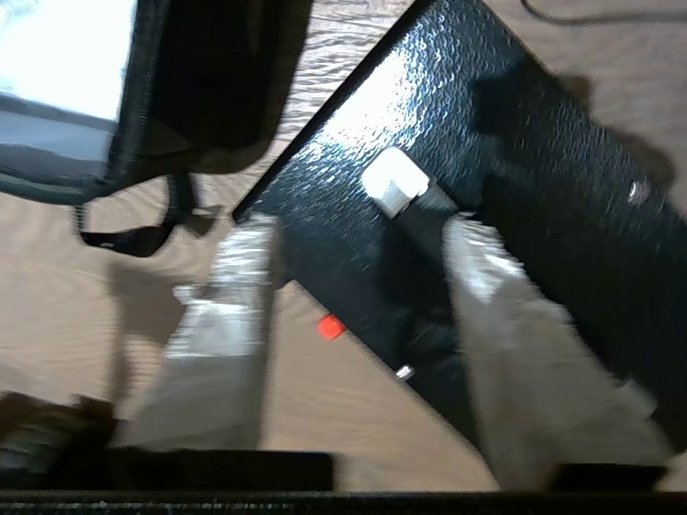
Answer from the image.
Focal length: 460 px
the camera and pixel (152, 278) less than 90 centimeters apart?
yes

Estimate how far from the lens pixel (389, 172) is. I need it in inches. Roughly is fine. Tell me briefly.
Relative to the camera, pixel (389, 172) sits at a depth of 9 inches.

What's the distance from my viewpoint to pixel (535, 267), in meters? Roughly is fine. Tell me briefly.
The distance from the camera to pixel (535, 267) is 0.24 meters.

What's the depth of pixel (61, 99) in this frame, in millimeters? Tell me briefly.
The camera sees pixel (61, 99) at a depth of 405 millimeters.

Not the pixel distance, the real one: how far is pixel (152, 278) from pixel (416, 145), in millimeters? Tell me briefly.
Measured point to point, pixel (152, 278) and pixel (416, 145) are 323 millimeters apart.

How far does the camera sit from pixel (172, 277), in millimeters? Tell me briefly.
The camera sees pixel (172, 277) at a depth of 447 millimeters.

